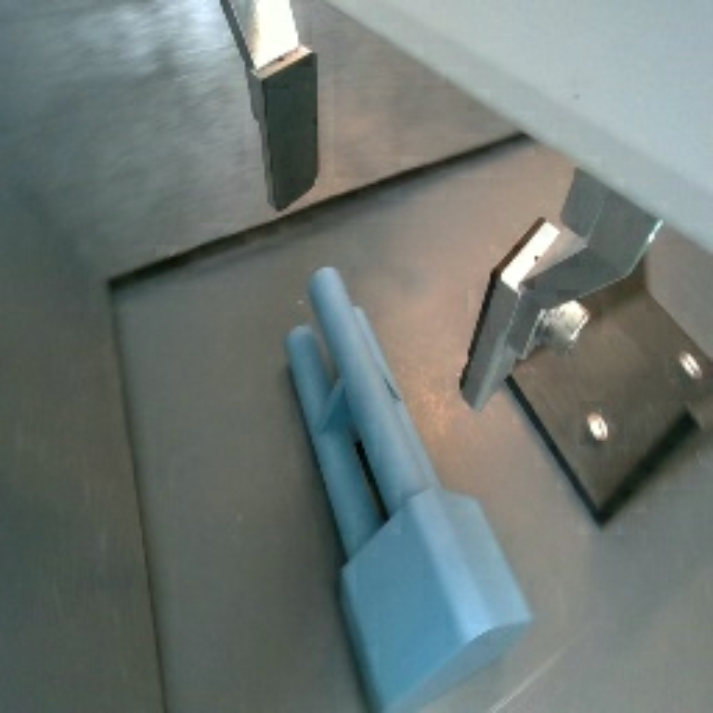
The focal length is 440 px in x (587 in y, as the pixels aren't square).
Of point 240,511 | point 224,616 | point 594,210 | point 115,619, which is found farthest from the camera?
point 240,511

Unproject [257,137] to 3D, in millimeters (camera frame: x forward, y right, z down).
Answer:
(297, -62, -114)

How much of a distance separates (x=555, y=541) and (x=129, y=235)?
279 millimetres

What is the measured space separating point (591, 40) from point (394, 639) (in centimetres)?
14.2

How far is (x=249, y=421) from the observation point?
24.0cm

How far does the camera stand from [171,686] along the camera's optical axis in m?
0.18

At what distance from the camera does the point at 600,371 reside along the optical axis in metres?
0.26

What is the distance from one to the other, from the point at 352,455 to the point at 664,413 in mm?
179

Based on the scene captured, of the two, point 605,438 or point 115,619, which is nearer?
point 115,619

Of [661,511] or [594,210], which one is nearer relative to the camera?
[594,210]

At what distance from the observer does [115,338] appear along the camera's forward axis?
26.2 cm

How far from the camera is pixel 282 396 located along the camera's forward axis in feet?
0.81

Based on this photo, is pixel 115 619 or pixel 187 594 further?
pixel 187 594

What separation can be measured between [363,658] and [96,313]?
20.4 centimetres

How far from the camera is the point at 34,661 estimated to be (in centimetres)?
14.4

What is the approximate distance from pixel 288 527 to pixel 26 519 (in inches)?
4.19

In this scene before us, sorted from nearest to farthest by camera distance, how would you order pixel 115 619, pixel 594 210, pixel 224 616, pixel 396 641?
pixel 594 210 → pixel 396 641 → pixel 115 619 → pixel 224 616

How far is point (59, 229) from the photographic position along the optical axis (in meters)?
0.26

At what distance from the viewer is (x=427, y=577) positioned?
0.486 feet

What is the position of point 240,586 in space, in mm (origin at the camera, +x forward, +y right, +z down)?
(199, -49, 78)

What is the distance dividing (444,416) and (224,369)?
12.9cm

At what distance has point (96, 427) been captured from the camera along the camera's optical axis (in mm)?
210

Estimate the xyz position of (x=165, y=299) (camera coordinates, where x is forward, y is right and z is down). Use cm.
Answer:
(27.9, -11.7, -2.9)
